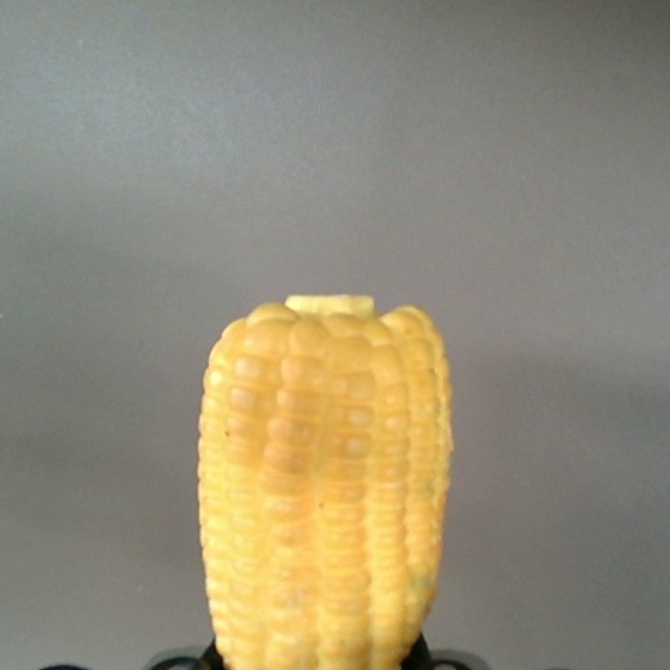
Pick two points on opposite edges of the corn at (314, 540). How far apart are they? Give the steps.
True span: about 4.4 cm
Edges: (201, 540), (440, 540)
Apparent span = 440 - 201 = 239 px
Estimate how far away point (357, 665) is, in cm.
11.4
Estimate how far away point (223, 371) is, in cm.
10.7
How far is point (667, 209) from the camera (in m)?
0.292
